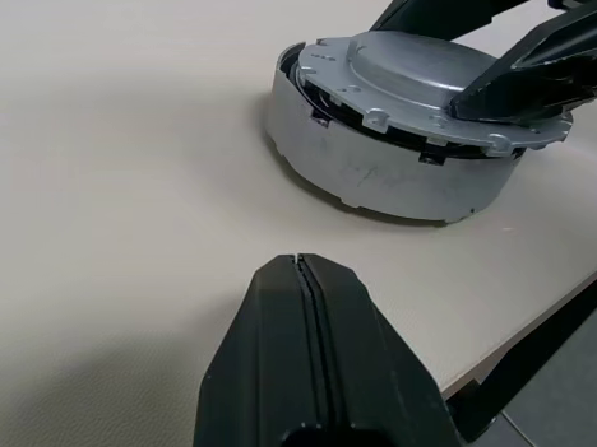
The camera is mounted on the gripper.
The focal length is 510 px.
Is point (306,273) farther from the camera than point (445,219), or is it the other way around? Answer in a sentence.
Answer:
As for point (306,273) and point (445,219), the farther away is point (445,219).
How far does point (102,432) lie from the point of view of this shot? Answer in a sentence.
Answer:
The depth of point (102,432) is 8.8cm.
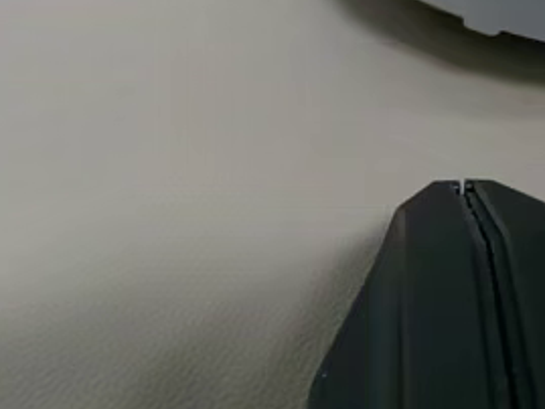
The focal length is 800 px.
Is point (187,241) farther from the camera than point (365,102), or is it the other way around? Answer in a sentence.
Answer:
As for point (187,241) and point (365,102), the farther away is point (365,102).
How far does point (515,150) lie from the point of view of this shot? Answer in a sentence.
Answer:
The depth of point (515,150) is 11.3cm.
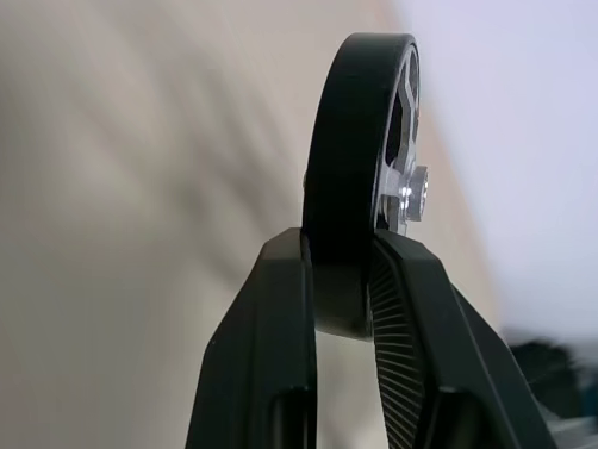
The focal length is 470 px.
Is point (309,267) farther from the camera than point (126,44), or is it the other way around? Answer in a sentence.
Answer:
As for point (309,267) and point (126,44), the farther away is point (126,44).
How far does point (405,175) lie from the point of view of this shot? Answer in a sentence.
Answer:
The depth of point (405,175) is 13.6cm.
